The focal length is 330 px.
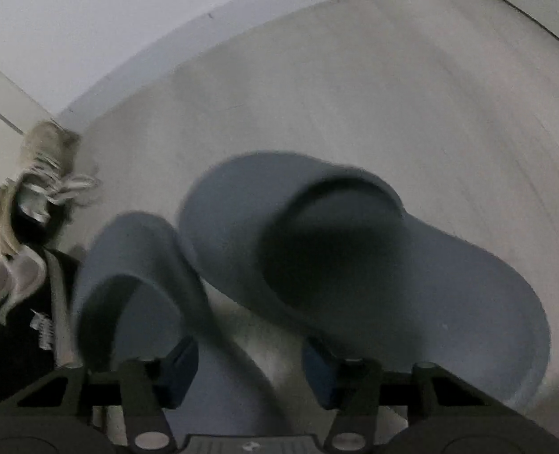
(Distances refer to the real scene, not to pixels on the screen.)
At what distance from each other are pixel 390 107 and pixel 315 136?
0.069 metres

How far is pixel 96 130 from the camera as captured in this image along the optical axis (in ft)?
1.521

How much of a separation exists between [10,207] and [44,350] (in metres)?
0.207

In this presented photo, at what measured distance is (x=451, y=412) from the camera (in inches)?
2.40

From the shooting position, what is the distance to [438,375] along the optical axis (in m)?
0.076

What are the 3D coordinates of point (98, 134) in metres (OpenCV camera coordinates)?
(-0.277, -0.151, 0.448)

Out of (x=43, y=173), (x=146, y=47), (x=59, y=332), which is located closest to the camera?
(x=59, y=332)

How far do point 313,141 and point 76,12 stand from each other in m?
0.415

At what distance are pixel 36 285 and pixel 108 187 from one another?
0.161m

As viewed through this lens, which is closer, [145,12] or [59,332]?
[59,332]

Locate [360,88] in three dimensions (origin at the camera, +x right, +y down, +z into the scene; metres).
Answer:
(0.074, -0.126, 0.276)

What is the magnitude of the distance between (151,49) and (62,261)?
355 millimetres

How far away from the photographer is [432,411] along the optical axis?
6.2 centimetres

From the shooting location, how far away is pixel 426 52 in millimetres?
275

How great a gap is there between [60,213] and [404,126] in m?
0.389

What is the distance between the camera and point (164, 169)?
1.050ft

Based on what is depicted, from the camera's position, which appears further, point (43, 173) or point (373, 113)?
point (43, 173)

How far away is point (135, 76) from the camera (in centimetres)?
45.8

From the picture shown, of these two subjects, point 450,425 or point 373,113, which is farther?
point 373,113

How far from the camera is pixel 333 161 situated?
242 mm

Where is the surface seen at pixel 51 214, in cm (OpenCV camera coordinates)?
(-27.6, -2.2, 33.5)

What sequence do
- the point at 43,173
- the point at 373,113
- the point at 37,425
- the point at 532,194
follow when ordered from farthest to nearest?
1. the point at 43,173
2. the point at 373,113
3. the point at 532,194
4. the point at 37,425

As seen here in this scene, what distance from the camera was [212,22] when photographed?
1.366 feet
